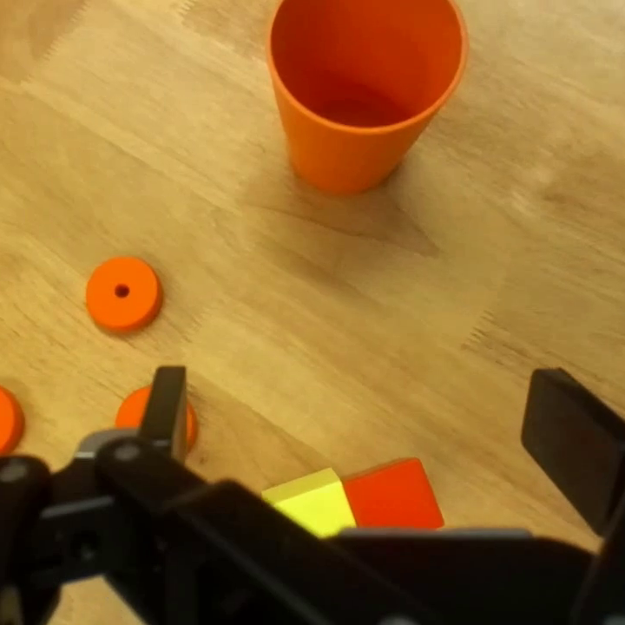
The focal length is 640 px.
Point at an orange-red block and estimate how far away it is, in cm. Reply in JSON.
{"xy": [390, 493], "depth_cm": 25.9}
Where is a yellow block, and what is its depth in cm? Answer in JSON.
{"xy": [308, 497], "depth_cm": 26.3}
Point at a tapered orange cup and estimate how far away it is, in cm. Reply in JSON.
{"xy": [366, 55], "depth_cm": 29.7}
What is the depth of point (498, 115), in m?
0.32
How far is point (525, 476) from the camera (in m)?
0.28
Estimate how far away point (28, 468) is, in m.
0.11
